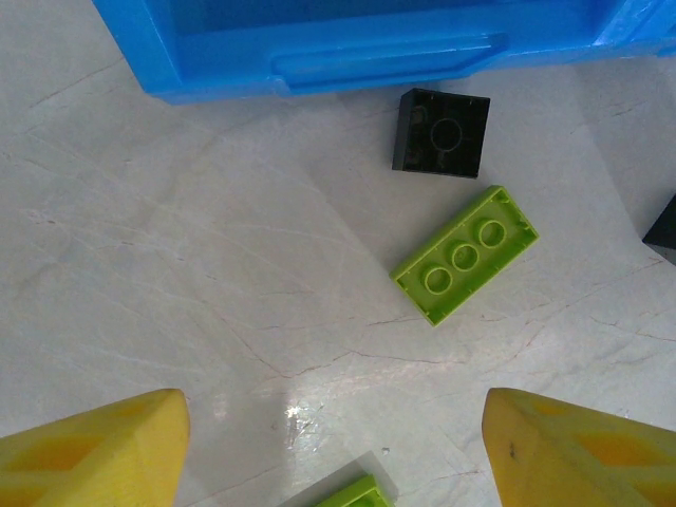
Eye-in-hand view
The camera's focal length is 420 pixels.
**Question:** If the left half of the photo were blacked out, could you still see the black block @ [442, 126]?
**Answer:** yes

**Question:** The lime-green lego @ [491, 232] lands on which side, right or left, if the image is flipped side-to-side?
**Answer:** left

**Question:** A graduated filter darkens the photo progressively toward its top edge. Which of the black block @ [442, 126] or the lime-green lego @ [491, 232] gets darkened more?
**Answer:** the black block

